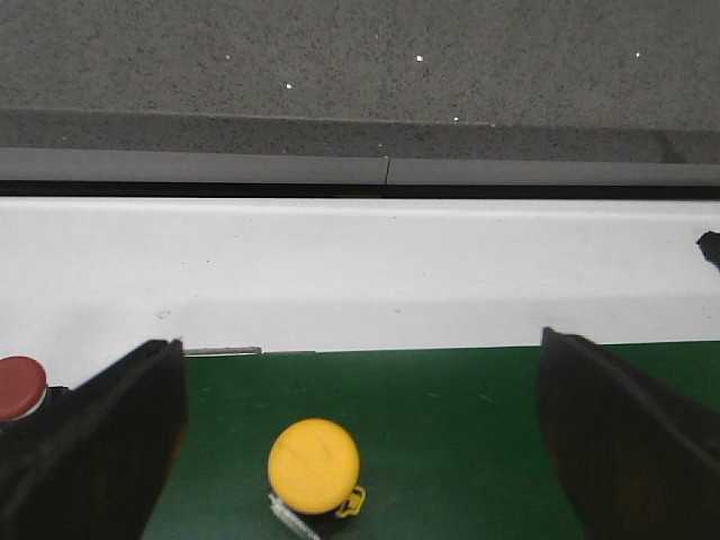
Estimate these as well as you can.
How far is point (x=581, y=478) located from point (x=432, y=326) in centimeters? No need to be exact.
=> 34 centimeters
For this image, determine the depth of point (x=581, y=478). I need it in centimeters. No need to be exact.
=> 9 centimeters
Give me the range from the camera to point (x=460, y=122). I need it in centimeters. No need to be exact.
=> 43 centimeters
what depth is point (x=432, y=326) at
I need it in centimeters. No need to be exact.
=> 43 centimeters
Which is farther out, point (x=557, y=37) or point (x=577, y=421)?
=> point (x=557, y=37)
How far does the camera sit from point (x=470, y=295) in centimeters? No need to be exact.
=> 45 centimeters
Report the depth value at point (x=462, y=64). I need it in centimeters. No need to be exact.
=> 48 centimeters
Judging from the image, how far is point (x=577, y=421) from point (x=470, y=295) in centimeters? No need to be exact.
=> 36 centimeters
